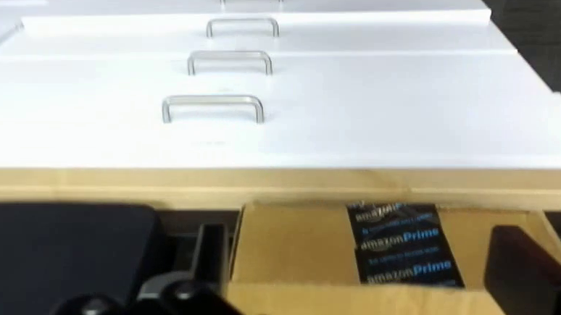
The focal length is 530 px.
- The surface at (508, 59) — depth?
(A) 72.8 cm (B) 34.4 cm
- (A) 72.8 cm
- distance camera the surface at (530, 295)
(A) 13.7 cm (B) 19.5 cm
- (A) 13.7 cm
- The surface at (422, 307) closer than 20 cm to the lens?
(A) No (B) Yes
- (A) No
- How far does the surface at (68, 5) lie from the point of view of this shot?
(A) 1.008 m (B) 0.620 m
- (A) 1.008 m
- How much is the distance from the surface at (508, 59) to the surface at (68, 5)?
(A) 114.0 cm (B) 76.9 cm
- (B) 76.9 cm
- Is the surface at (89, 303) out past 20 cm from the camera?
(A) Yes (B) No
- (B) No
